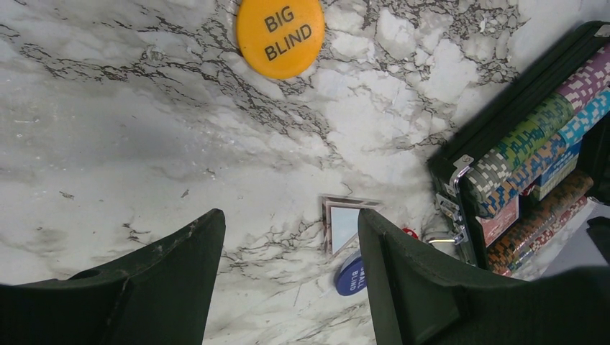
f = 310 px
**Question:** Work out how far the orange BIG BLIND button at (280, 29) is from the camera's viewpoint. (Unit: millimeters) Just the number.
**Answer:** 157

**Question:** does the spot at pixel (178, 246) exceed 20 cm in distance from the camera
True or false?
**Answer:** false

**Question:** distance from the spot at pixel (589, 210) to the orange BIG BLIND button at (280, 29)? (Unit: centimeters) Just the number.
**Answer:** 78.4

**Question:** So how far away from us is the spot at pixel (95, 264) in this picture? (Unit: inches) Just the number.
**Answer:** 7.0

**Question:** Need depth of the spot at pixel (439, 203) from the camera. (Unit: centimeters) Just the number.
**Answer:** 29.9

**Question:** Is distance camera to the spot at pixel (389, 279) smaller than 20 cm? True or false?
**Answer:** true

